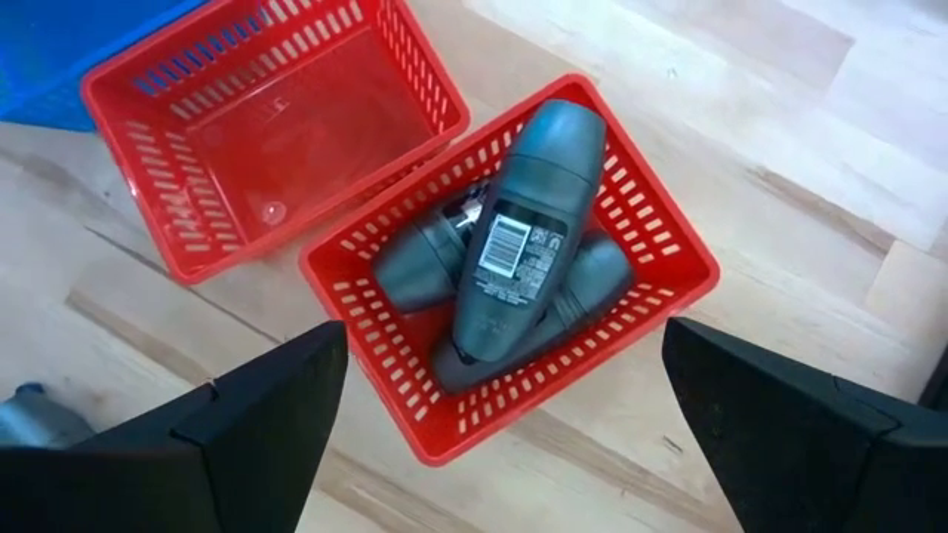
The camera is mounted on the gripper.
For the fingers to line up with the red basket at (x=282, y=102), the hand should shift 12.0 centimeters to the left.
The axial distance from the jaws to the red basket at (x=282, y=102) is 19.6 centimeters.
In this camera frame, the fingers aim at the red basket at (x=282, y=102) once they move up.
